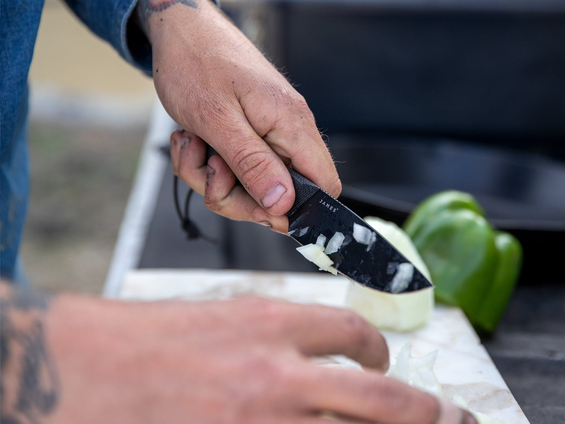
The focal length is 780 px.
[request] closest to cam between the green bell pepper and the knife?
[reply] Should be the knife.
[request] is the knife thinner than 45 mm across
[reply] Yes
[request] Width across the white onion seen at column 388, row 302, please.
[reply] I'd estimate 76 mm.
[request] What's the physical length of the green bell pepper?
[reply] 105 mm or so.
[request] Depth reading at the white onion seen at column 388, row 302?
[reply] The white onion seen at column 388, row 302 sits about 538 mm away.
